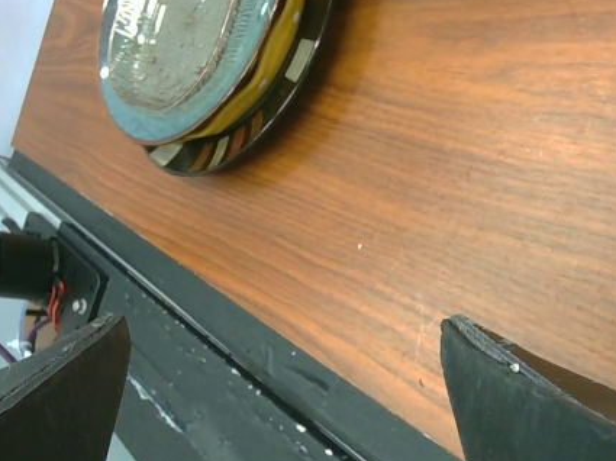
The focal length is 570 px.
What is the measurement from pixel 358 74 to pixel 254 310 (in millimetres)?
162

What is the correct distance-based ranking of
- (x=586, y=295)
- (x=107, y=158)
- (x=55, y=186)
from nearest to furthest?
(x=586, y=295) < (x=107, y=158) < (x=55, y=186)

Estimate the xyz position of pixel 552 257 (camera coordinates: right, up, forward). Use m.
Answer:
(0.106, -0.012, 0.251)

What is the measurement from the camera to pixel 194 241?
0.43 meters

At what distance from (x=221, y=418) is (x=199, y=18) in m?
0.27

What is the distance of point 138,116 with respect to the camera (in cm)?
40.6

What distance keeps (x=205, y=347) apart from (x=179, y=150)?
14.6 cm

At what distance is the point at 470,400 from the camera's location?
0.12m

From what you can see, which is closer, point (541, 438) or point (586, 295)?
point (541, 438)

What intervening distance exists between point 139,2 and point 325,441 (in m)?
0.34

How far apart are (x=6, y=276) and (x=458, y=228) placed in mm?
414

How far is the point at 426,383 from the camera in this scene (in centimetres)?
28.0

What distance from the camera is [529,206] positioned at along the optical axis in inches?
10.33

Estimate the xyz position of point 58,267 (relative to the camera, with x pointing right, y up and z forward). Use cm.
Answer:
(-24.1, -3.6, 53.9)

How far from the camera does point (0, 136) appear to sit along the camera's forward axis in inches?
29.74

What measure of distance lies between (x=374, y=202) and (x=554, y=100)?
0.340ft

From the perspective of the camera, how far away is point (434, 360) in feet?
0.92

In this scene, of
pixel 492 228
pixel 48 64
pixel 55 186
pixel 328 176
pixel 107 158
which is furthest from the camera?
pixel 48 64

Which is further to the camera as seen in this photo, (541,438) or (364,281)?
(364,281)

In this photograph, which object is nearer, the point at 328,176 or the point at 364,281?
the point at 364,281

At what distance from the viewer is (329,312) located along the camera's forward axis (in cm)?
32.9

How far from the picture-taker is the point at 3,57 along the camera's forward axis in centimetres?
72.3

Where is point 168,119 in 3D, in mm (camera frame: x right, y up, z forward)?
(-94, 74, 384)
